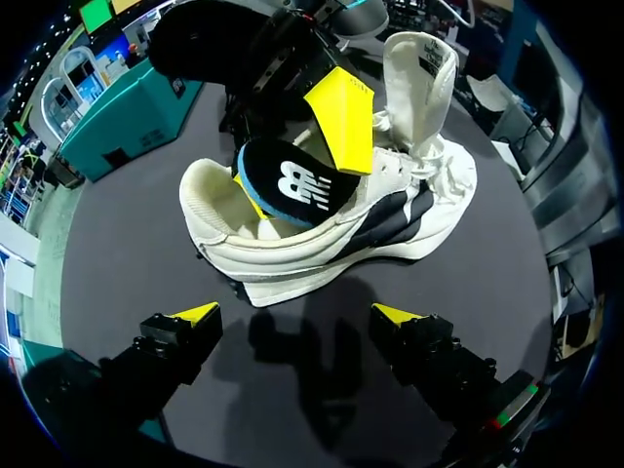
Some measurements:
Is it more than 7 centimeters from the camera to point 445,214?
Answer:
Yes
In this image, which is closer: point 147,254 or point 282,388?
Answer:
point 282,388
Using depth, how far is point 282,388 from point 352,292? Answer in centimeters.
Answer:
11.4
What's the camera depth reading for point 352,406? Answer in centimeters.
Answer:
13.8
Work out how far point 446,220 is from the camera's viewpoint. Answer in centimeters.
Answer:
16.8
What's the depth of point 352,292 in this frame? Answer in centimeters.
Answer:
18.2
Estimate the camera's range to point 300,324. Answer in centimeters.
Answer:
17.4
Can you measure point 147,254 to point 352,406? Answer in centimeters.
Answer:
28.9
